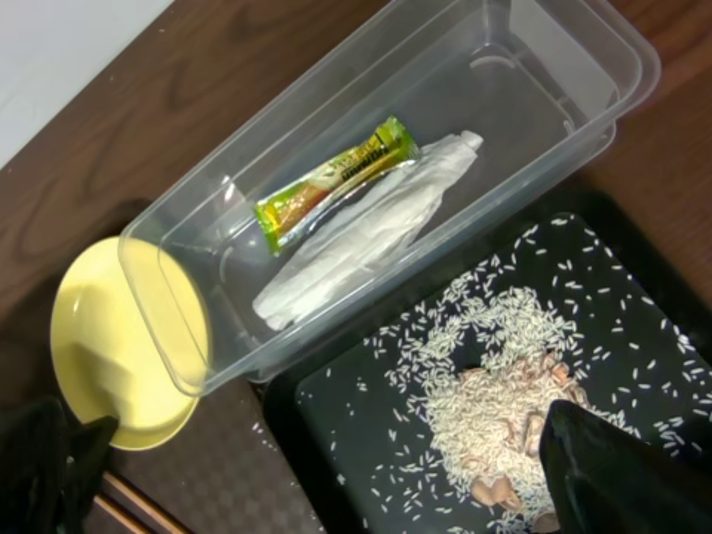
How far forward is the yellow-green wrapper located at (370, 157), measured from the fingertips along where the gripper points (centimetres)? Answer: 28.6 centimeters
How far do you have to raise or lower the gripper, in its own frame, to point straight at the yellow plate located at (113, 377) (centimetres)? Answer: 21.2 centimeters down
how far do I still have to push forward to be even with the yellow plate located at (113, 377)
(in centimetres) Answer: 29.3 centimeters
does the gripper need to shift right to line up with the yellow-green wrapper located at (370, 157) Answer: yep
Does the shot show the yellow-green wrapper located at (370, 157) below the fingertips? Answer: nope
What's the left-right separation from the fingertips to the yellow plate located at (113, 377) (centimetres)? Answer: 17.6 centimeters to the left
